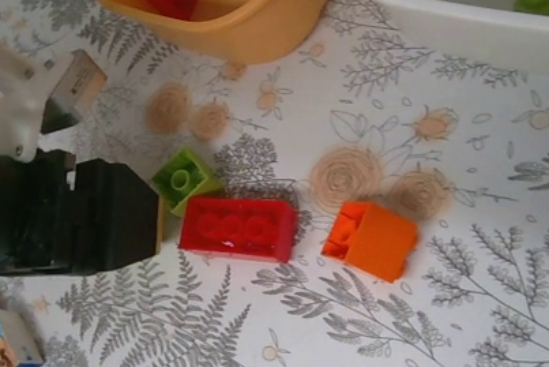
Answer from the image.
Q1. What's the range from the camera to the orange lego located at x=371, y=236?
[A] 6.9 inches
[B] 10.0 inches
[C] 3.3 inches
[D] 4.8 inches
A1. [B]

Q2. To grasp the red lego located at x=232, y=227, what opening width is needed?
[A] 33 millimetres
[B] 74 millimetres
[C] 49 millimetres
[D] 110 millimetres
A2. [A]

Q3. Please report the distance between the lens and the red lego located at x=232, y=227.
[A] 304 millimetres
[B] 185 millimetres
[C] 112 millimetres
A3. [A]

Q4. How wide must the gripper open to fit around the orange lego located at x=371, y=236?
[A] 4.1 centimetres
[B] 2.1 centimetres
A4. [A]

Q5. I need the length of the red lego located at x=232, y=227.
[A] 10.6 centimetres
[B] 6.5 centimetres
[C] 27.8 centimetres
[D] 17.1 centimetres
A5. [B]

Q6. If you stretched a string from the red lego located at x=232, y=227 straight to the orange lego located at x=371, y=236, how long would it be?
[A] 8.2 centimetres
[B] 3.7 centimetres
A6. [A]

